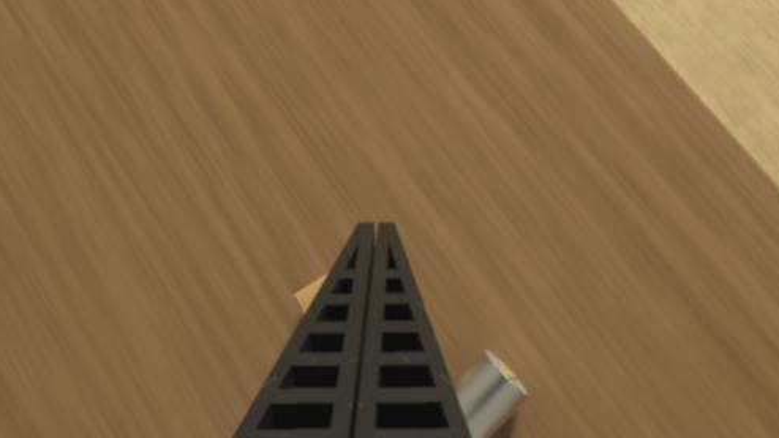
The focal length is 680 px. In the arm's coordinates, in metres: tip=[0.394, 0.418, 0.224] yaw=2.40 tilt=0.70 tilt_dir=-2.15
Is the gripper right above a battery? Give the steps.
Battery: at (487, 394)
Spot straight below the gripper: (450, 250)
Offset right in the picture ≈ 0.016 m
Offset up in the picture ≈ -0.056 m
Picture right, in the arm's axes = (cos(yaw), sin(yaw)) = (cos(2.40), sin(2.40)) = (-0.737, 0.675)
Picture up, in the arm's axes = (-sin(yaw), cos(yaw)) = (-0.675, -0.737)
Move = offset right × picture right + offset up × picture up = 0.016 × (-0.737, 0.675) + (-0.056) × (-0.675, -0.737) = (0.026, 0.052) m
New position = tip + move = (0.394, 0.418) + (0.026, 0.052) = (0.420, 0.470) m
Length of the move = √(0.026² + 0.052²) = 0.058 m
Lined up (within 0.02 m)? 0.058 ≥ 0.02, so no
